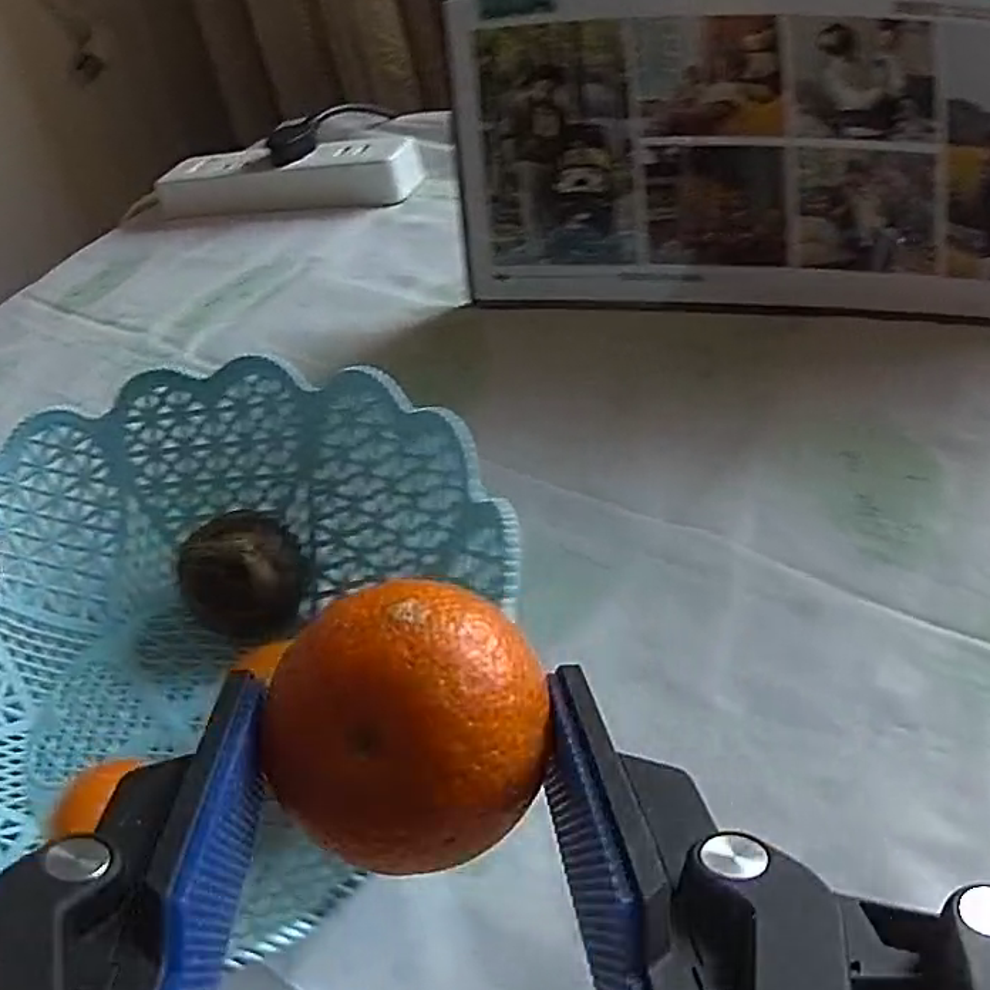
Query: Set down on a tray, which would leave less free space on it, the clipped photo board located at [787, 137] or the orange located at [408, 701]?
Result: The clipped photo board
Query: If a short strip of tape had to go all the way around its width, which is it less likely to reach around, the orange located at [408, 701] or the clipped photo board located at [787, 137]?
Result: The clipped photo board
